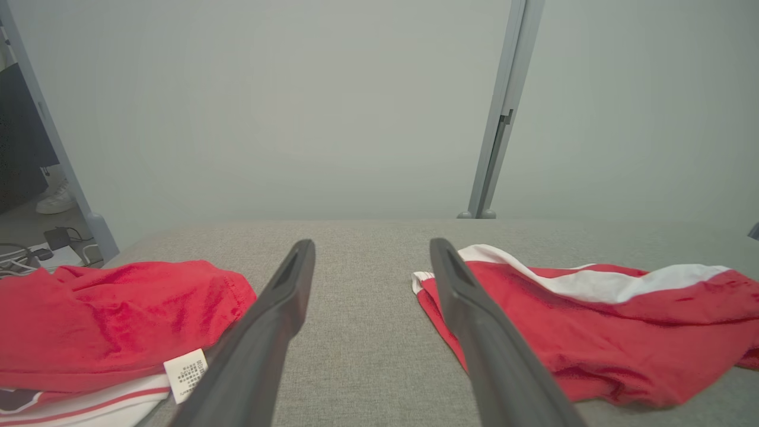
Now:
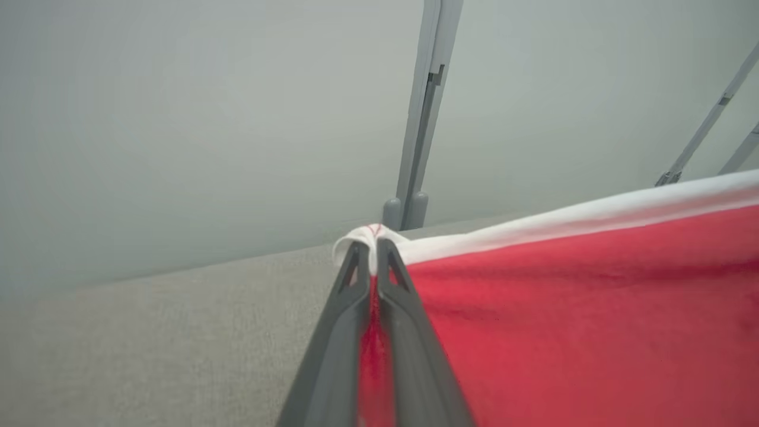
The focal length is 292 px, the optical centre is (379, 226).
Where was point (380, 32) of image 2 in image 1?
[464, 88]
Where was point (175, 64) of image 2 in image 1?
[335, 107]
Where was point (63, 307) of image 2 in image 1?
[272, 221]
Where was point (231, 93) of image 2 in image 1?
[363, 125]
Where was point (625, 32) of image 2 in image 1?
[683, 84]
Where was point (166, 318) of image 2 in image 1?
[327, 230]
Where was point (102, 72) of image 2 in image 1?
[295, 109]
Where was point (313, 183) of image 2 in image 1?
[405, 192]
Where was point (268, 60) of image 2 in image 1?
[389, 106]
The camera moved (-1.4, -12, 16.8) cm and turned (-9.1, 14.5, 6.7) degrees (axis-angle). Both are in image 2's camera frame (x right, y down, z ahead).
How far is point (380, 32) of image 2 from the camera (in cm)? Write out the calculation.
In image 1: (464, 88)
Lens distortion: small
Without the rotation = (464, 88) rotated by (9.1, -14.5, -6.7) degrees = (372, 27)
Shift in x = 372 - 380 = -8 px, too small to triangulate
Estimated depth ≈ 43.3 cm
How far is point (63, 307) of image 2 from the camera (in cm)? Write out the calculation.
In image 1: (272, 221)
Lens distortion: too large to triangulate
Estimated depth ≈ 23.5 cm
